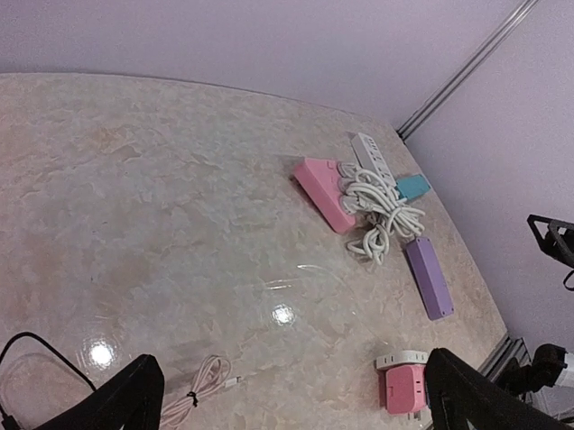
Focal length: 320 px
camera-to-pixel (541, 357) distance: 45.6 cm
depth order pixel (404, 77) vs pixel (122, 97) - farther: pixel (404, 77)
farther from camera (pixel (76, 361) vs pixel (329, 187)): pixel (329, 187)
